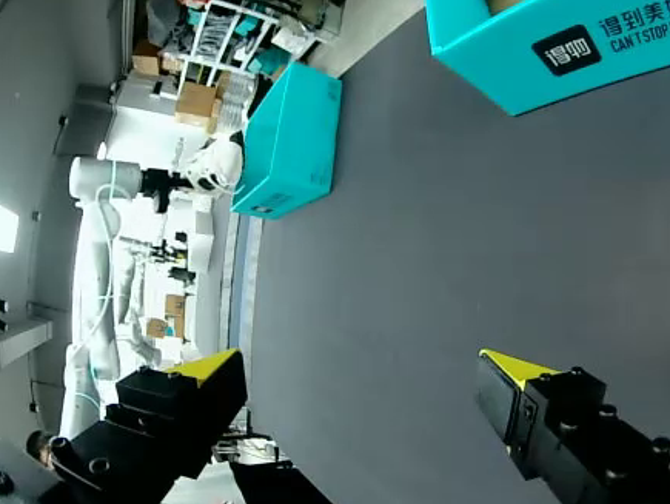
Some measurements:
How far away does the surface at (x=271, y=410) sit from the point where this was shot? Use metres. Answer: 0.843m.
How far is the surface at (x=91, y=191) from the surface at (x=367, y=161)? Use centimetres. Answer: 65.9cm or so.
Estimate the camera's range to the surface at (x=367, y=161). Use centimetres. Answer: Maybe 57.3cm.
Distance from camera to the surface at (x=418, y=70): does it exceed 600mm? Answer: nope
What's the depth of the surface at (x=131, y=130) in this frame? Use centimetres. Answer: About 404.2cm.
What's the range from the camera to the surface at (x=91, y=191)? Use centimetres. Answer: Estimated at 61.7cm.
